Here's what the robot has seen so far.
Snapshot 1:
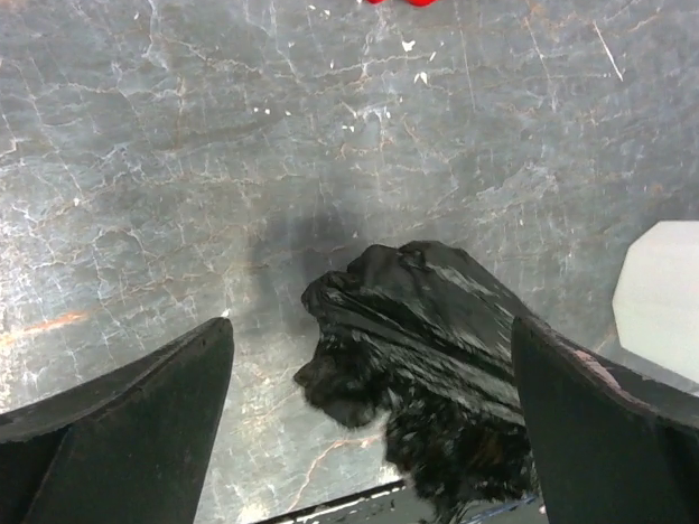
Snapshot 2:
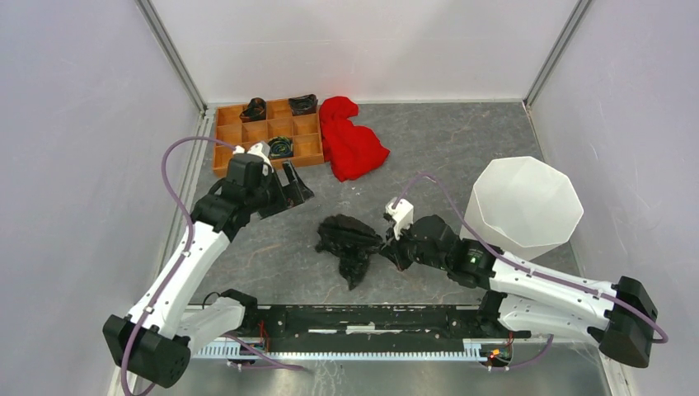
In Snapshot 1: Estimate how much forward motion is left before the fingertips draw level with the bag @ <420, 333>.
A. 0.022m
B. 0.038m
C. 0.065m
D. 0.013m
C
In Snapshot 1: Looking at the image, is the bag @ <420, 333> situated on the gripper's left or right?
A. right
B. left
A
